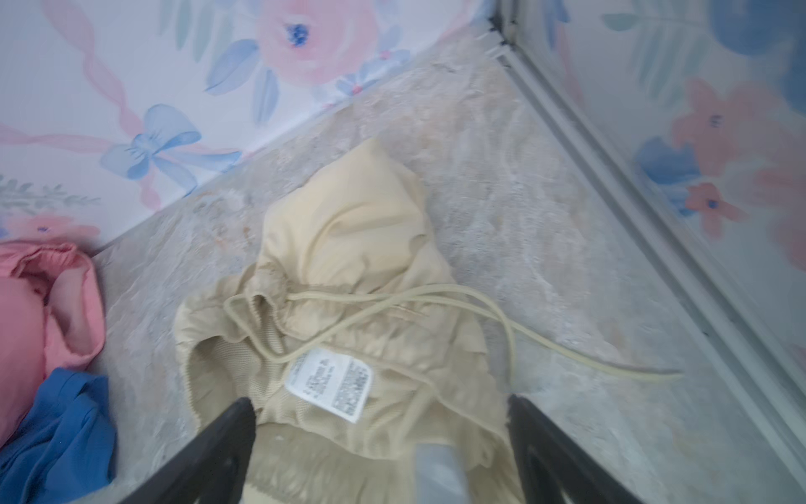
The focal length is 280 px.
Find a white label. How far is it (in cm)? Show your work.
Pixel: (328, 379)
Opposite edges: (294, 362), (366, 396)
Size in pixels = √((366 − 294)² + (396 − 362)²) = 80 px
True size ≈ 6.1 cm
Distance = focal length × true size ÷ size in pixels = 280 × 6.1 ÷ 80 = 21.4 cm
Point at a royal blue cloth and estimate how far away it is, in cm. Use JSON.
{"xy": [57, 452], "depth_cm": 33.9}
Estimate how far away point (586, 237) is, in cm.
25.2
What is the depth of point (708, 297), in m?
0.22
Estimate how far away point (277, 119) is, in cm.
41.5
